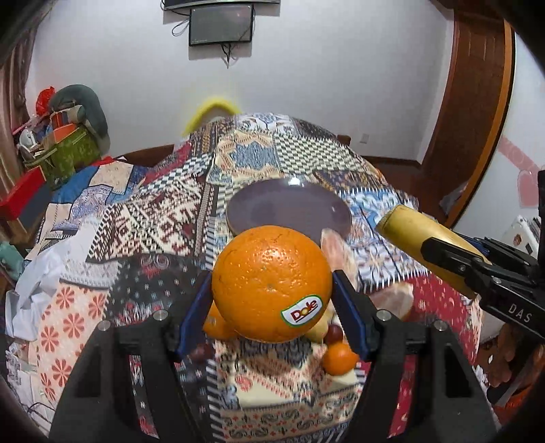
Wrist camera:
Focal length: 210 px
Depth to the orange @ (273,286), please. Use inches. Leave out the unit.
3.6
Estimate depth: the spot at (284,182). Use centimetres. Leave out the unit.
39.2
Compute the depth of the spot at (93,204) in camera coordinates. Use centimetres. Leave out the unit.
58.6
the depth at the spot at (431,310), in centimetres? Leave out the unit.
21.0
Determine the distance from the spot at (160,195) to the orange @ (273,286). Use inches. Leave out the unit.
12.7
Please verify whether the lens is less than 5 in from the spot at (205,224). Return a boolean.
False
